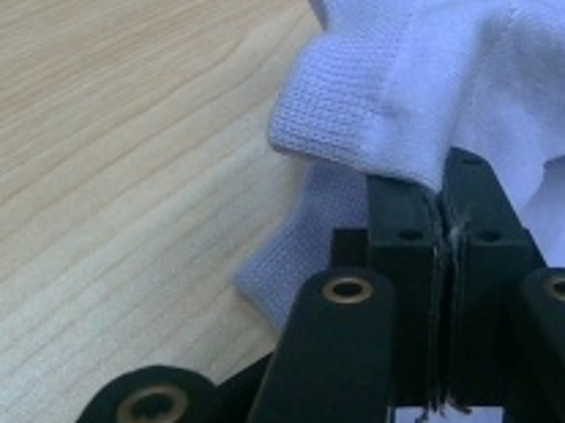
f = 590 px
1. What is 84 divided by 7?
84 divided by 7 is 12.
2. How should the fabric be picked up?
Pinch a fold of it firmly and lift slowly so that it doesn't slip or snag.
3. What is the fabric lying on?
The fabric is lying on a surface with a wood-grain look.
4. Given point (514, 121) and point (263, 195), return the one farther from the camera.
My answer is point (263, 195).
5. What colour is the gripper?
The gripper is mostly black.
